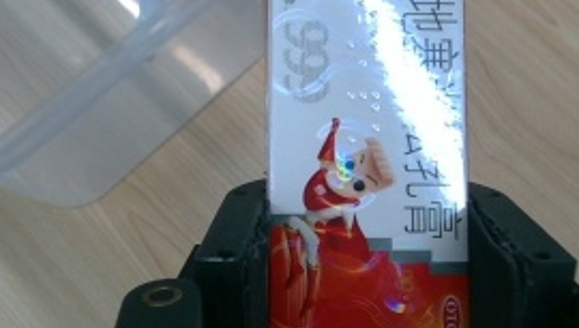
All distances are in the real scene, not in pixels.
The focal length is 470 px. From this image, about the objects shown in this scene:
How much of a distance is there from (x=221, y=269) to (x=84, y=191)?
222mm

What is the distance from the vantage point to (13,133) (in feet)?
0.908

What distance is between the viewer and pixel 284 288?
0.298ft

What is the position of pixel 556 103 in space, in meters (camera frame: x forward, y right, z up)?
(0.293, 0.174, 0.039)

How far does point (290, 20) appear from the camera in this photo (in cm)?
9.6

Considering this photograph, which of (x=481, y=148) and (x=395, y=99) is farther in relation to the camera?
(x=481, y=148)

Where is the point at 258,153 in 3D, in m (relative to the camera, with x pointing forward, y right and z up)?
(0.278, -0.018, 0.006)

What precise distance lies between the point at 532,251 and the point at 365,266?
3.1 centimetres

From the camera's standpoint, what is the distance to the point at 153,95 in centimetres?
28.6

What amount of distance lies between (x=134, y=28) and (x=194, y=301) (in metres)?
0.262

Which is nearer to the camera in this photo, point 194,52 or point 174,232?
point 174,232

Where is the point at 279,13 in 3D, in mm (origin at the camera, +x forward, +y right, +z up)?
(97, -2, 30)

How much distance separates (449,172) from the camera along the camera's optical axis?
9.1cm

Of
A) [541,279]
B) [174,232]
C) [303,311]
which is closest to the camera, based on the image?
[541,279]

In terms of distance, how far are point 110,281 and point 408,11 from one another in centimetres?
22.3

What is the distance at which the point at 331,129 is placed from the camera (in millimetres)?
94

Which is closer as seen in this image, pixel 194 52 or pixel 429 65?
pixel 429 65

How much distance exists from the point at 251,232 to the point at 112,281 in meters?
0.202

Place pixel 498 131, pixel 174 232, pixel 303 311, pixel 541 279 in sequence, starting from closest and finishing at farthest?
pixel 541 279
pixel 303 311
pixel 174 232
pixel 498 131

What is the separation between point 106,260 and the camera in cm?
25.9

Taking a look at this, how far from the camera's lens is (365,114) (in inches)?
3.69

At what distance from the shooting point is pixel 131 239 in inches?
10.36

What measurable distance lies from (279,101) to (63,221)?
214 mm
